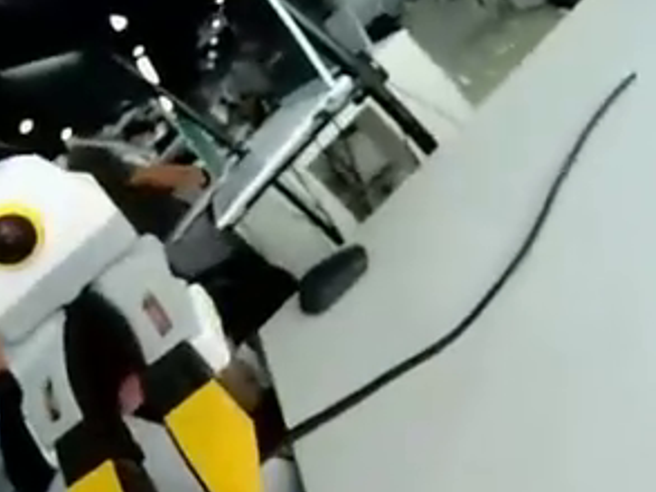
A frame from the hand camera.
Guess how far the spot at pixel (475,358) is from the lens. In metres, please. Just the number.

0.315

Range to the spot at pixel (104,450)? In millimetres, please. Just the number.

130

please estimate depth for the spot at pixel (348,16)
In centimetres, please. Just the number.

234.5

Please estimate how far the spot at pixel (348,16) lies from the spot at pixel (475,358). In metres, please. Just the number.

2.415

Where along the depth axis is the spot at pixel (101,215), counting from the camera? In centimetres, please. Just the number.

16.5

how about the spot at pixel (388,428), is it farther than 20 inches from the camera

Nope.

